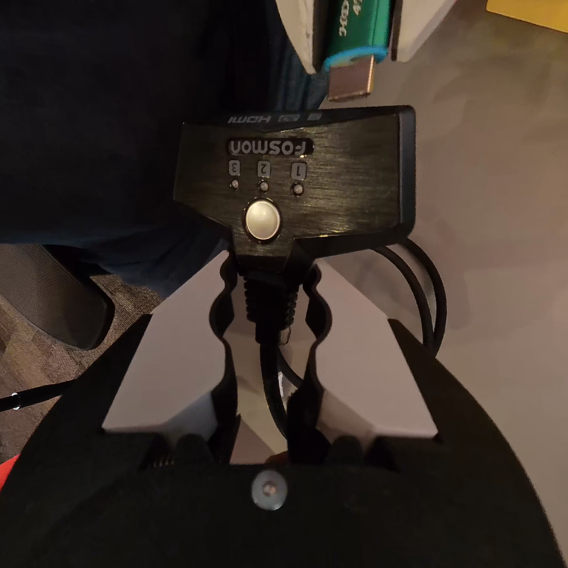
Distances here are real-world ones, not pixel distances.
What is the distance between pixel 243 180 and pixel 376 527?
105mm

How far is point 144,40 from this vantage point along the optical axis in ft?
0.74

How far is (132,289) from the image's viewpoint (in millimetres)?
1271

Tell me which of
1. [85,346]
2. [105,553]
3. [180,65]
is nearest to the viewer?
[105,553]

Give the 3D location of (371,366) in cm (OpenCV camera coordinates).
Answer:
(2.2, 2.1, 7.8)

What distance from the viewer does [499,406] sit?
0.25 m

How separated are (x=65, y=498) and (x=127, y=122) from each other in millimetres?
265

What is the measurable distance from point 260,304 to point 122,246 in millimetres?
271

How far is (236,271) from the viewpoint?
0.420 ft

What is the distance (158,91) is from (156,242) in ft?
0.50

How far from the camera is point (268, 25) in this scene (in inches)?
12.69

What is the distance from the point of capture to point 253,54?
318 mm

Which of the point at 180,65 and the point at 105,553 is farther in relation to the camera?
the point at 180,65

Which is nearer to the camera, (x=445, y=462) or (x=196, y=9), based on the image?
(x=445, y=462)

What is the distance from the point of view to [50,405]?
1413 mm

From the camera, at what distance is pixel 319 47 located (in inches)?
3.67

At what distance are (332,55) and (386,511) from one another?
11.3cm

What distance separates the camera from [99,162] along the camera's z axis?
232 mm

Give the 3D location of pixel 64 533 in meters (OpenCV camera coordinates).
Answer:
(-0.033, 0.037, 0.042)

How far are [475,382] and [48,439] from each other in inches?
11.38

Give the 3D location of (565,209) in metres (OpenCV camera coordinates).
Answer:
(0.214, -0.058, 0.242)

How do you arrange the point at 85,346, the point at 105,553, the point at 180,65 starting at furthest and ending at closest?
the point at 85,346 > the point at 180,65 > the point at 105,553
